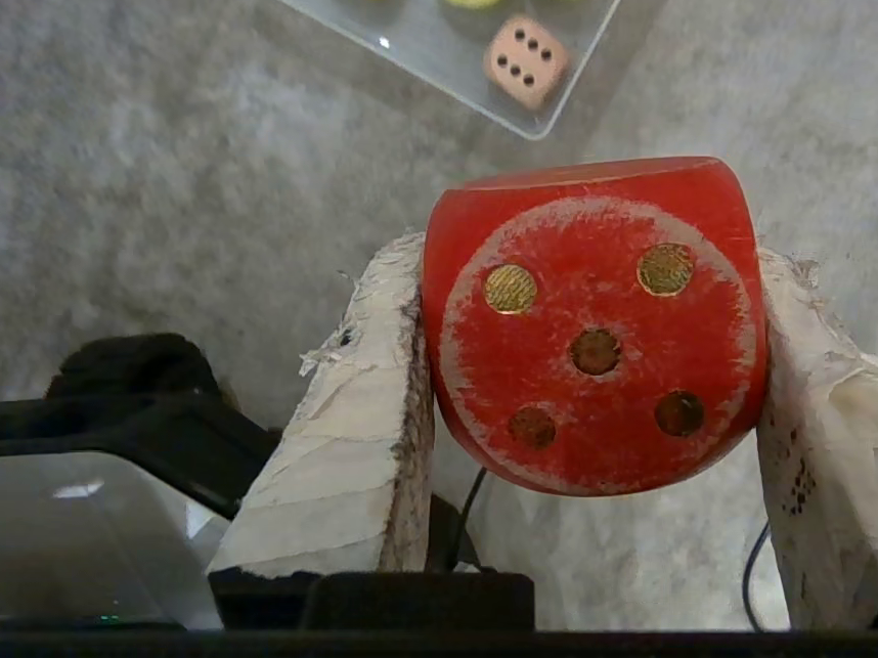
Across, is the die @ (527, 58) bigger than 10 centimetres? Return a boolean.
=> False
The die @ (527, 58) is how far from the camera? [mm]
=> 450 millimetres.
